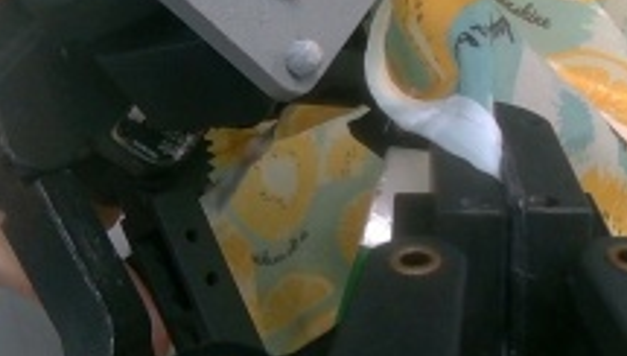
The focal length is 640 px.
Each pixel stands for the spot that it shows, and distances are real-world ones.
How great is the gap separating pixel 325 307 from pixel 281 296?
18 millimetres

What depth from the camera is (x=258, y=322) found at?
255mm

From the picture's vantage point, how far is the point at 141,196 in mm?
144

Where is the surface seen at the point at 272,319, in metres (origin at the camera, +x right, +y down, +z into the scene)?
(-0.014, 0.054, 0.254)

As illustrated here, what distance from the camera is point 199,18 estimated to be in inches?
3.86

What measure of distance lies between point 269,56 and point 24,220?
2.49 inches

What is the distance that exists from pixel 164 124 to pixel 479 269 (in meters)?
0.082

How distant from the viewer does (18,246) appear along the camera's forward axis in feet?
0.451

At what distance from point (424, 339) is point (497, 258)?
0.081ft

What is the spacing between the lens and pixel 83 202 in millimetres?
134

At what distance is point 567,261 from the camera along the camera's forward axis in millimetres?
75

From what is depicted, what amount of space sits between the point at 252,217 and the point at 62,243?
0.131 meters

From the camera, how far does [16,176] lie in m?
0.131

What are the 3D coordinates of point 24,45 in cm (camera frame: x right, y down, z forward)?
(-5.5, -2.6, 13.2)

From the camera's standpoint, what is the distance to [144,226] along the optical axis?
14.7cm

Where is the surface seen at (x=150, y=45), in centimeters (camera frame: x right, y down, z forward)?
(-2.9, -2.4, 12.1)

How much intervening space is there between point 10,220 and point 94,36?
0.041 meters

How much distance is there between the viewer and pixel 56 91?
0.438 feet

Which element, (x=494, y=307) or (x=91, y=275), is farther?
(x=91, y=275)

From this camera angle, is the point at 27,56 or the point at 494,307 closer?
the point at 494,307
